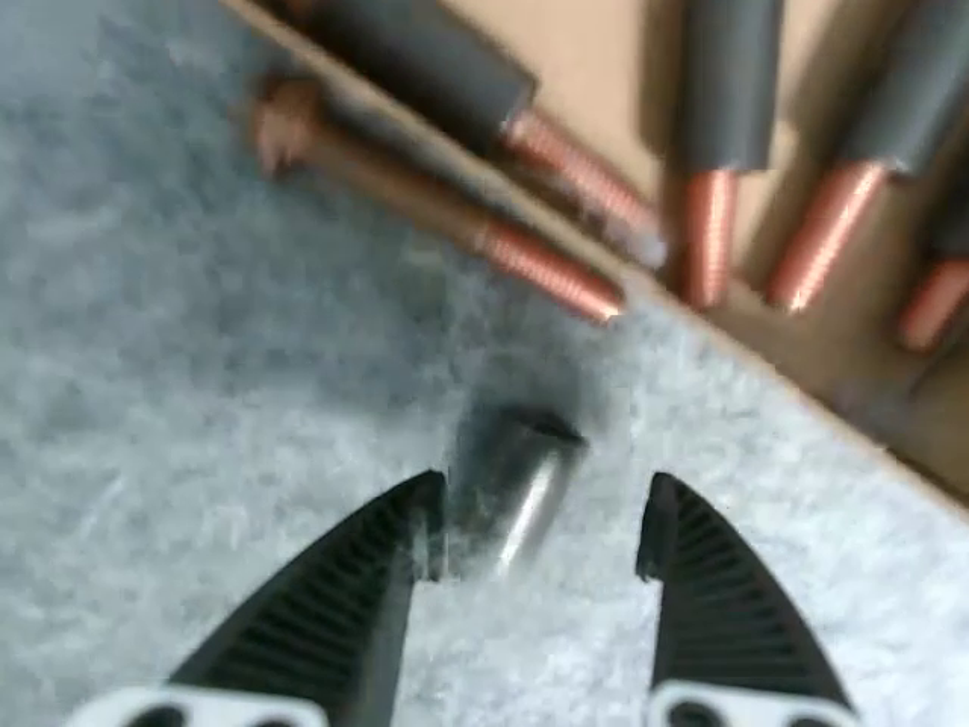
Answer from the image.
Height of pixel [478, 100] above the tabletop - 1.8 cm
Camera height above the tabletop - 13.4 cm
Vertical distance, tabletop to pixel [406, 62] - 1.8 cm
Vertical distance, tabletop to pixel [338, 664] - 6.0 cm
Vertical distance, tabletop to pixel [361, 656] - 5.8 cm
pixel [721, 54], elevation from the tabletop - 1.7 cm
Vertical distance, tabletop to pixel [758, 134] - 1.6 cm
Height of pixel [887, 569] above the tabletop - 0.0 cm
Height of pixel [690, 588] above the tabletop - 4.7 cm
